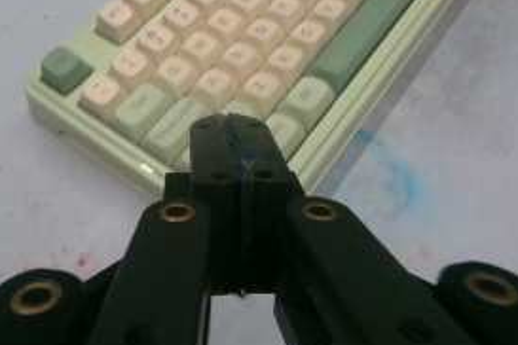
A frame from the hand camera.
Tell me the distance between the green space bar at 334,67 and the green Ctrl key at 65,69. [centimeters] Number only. 12.1
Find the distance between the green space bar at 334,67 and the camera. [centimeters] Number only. 18.0
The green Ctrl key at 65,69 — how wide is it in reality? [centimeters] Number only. 1.9
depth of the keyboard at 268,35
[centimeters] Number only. 19.2
